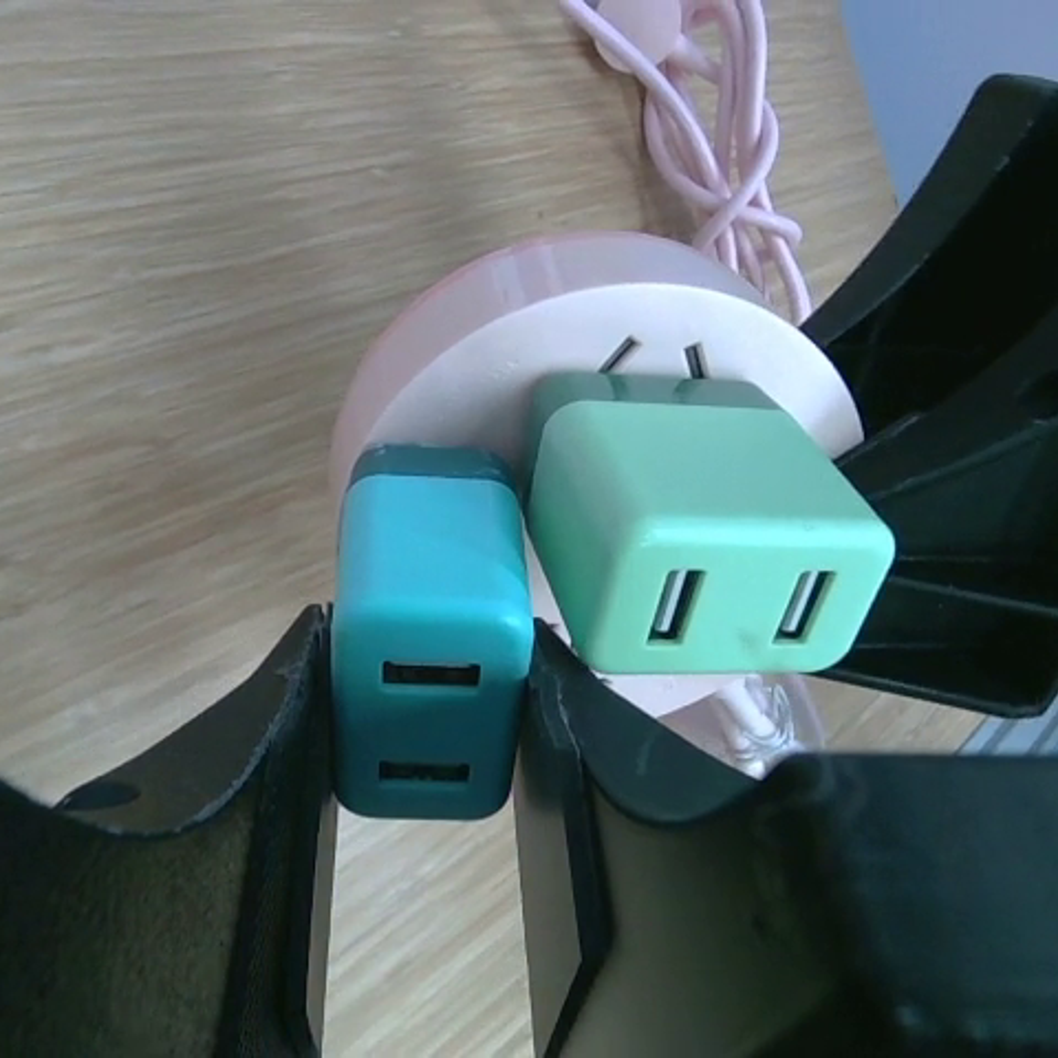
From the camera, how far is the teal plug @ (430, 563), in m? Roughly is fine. Its depth is about 0.11 metres.
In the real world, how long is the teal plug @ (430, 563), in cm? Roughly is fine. It comes to about 6 centimetres.
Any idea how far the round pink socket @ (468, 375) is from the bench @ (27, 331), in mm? That's roughly 158 millimetres.
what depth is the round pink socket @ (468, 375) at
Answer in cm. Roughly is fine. Close to 14 centimetres.
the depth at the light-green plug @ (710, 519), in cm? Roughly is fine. Roughly 11 centimetres from the viewpoint.
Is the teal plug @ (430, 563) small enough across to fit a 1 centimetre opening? No
